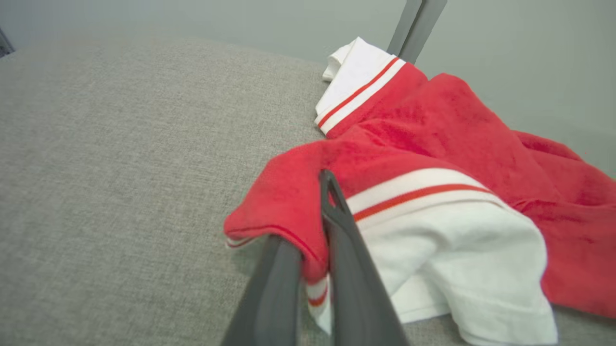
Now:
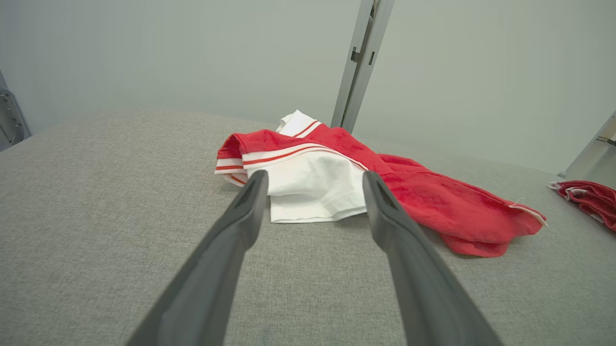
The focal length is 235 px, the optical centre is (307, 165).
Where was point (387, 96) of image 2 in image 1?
[470, 27]
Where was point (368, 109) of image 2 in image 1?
[439, 46]
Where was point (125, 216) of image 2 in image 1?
[56, 257]
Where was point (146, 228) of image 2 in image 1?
[90, 294]
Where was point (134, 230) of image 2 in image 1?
[68, 297]
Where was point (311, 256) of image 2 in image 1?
out of view
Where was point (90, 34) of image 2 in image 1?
out of view
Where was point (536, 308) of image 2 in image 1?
out of view
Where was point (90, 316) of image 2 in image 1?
out of view
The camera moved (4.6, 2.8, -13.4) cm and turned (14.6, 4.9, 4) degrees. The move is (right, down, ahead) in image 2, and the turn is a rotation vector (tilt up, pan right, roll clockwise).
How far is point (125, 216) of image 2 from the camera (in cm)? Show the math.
Match in image 1: (56, 257)
Lens distortion: too large to triangulate
Depth ≈ 21.2 cm
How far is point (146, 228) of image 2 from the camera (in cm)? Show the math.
Match in image 1: (90, 294)
Lens distortion: too large to triangulate
Depth ≈ 20.5 cm
